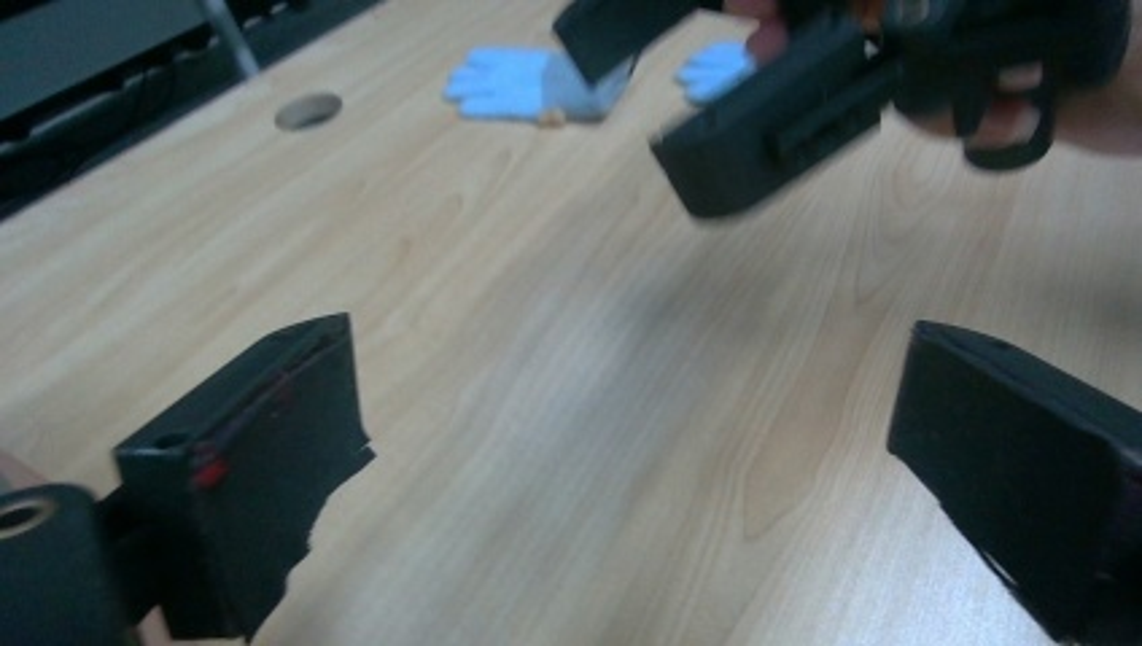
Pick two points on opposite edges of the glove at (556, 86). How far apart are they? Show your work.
Actual span ≈ 12.8 cm
Edges: (448, 81), (623, 90)
Span in the image = √((623 − 448)² + (90 − 81)²) = 175 px
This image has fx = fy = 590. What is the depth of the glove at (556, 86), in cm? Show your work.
Distance = focal length × actual span ÷ span in the image = 590 × 12.8 ÷ 175 = 43.2 cm
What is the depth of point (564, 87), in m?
0.389
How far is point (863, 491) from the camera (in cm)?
21.6
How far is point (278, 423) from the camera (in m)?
0.069
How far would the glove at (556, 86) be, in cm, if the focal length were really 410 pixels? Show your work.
Distance = focal length × actual span ÷ span in the image = 410 × 12.8 ÷ 175 = 30.0 cm
